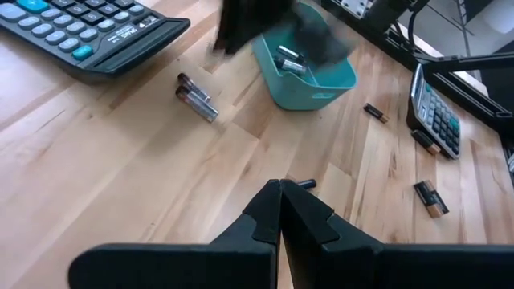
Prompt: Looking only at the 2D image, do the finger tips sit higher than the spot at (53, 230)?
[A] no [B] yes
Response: B

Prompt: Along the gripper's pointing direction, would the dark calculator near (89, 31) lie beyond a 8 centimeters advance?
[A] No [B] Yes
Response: B

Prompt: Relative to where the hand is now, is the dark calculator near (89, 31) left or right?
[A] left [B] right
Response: A

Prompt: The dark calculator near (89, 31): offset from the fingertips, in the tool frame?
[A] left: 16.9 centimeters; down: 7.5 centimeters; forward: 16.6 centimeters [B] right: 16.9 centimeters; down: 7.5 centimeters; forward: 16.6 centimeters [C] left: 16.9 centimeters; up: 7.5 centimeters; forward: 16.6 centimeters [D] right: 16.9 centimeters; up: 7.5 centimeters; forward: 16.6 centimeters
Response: C

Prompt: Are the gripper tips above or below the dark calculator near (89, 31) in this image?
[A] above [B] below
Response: B

